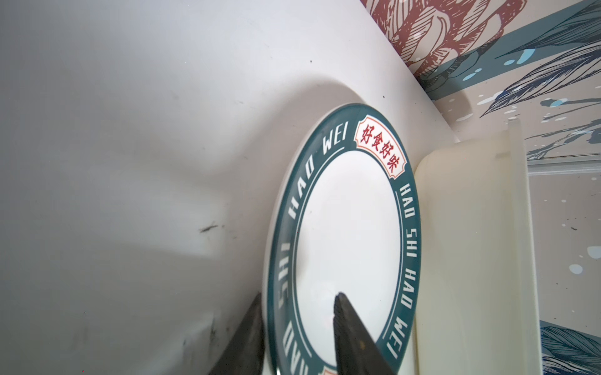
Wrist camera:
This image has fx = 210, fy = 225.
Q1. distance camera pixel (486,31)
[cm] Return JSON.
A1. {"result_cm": 23.0}

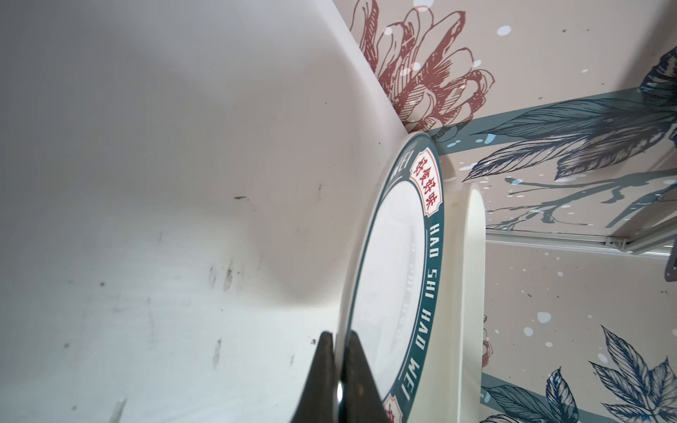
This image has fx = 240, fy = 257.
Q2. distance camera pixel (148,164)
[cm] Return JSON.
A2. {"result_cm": 9.9}

